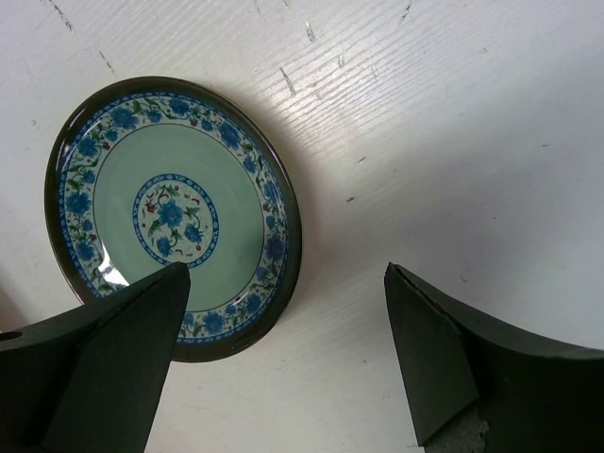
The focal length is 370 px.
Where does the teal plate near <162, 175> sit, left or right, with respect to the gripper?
left
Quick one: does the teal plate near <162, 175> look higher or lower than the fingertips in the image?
higher
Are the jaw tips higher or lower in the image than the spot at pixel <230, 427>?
higher
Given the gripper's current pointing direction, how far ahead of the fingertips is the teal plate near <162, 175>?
0.067 m
